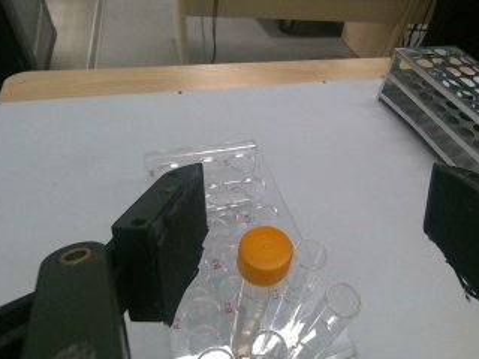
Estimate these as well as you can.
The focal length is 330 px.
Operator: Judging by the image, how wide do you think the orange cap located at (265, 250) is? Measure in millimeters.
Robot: 19
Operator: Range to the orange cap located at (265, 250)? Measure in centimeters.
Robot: 12.1
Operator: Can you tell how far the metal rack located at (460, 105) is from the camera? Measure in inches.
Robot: 13.0
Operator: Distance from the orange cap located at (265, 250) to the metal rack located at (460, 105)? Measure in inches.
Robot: 11.8
